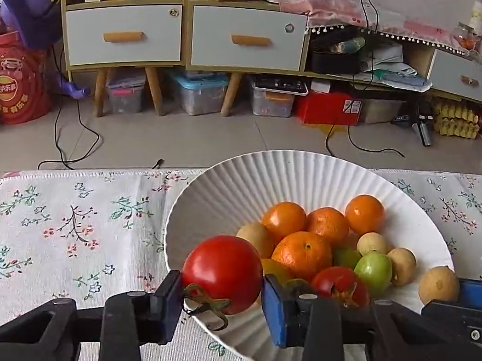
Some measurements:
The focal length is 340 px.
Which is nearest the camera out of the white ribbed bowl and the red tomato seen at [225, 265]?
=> red tomato
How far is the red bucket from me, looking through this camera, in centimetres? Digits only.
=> 95.1
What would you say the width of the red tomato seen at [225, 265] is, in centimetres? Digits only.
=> 3.5
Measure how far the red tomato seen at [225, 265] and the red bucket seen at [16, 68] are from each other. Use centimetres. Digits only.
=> 117.6
